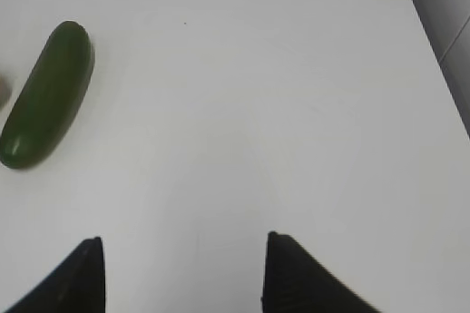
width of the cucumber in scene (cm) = 5
